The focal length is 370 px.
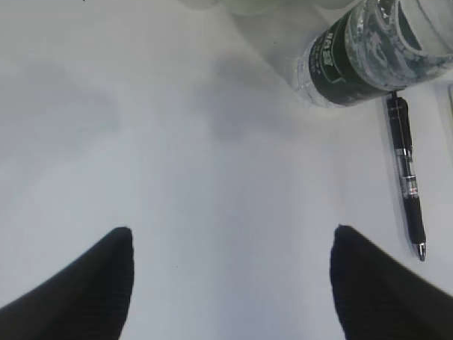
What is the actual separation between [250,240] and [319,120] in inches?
4.37

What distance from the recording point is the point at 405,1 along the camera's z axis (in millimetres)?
164

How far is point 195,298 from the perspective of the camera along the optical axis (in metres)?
0.28

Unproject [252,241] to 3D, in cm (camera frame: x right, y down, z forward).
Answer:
(2.0, 5.6, 28.8)

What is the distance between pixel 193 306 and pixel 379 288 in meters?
0.21

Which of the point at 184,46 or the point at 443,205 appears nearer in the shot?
the point at 184,46

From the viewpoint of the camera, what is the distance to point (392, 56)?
182mm

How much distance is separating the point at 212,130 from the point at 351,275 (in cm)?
19.2

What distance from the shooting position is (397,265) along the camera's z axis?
9.4 cm

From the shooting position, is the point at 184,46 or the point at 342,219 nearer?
the point at 184,46

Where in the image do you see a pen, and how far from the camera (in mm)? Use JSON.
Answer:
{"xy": [408, 176], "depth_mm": 307}

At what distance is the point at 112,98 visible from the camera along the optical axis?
266 mm

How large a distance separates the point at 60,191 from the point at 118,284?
0.582 feet

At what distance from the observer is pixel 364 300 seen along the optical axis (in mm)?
97

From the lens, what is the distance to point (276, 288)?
0.29 m

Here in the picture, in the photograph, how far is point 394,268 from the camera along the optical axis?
92 mm

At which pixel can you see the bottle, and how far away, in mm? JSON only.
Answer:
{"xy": [375, 49], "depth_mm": 188}

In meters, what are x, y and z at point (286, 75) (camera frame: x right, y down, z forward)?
(0.048, -0.075, 0.292)

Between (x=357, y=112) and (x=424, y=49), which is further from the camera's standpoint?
(x=357, y=112)
